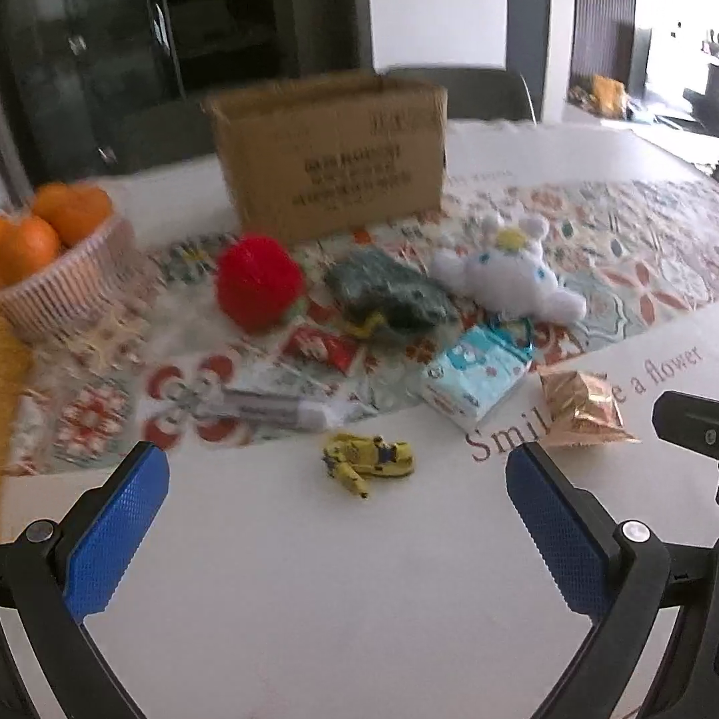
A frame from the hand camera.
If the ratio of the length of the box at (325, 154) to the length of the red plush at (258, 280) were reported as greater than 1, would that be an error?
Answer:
No
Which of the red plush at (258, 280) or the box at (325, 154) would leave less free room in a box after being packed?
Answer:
The box
